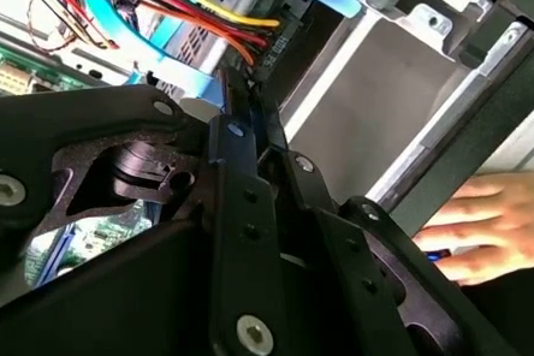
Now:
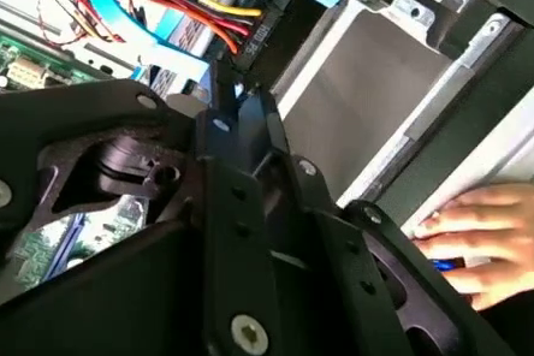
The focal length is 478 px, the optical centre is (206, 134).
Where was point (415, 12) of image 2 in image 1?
[433, 21]
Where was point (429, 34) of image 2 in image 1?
[445, 42]
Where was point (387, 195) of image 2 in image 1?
[404, 204]
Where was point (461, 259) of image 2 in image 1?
[448, 250]
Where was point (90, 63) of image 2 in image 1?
[79, 67]
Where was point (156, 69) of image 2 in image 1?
[153, 75]
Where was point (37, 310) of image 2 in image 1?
on the gripper
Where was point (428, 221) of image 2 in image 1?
hidden
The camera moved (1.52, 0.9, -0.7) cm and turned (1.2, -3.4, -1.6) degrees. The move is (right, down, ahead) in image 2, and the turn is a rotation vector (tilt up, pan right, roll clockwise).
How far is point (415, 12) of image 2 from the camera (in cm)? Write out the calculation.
Match in image 1: (433, 21)
Lens distortion: small
Corrected for the turn = (433, 21) rotated by (-1.2, 3.4, 1.6) degrees = (471, 35)
Disparity in x = 471 − 415 = 56 px
Pixels from centre = 471 − 206 = 265 px
Depth = (focal length × move right − pixels from centre × move ahead) / disparity = (478 × 1.52 − 265 × (-0.7)) / 56 = (726.56 − (-185.5)) / 56 = 912.06 / 56 = 16.3 cm
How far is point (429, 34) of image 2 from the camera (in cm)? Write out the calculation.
Match in image 1: (445, 42)
Lens distortion: small
Corrected for the turn = (445, 42) rotated by (-1.2, 3.4, 1.6) degrees = (483, 57)
Disparity in x = 483 − 429 = 54 px
Pixels from centre = 483 − 206 = 277 px
Depth = (focal length × move right − pixels from centre × move ahead) / disparity = (478 × 1.52 − 277 × (-0.7)) / 54 = (726.56 − (-193.9)) / 54 = 920.46 / 54 = 17.0 cm
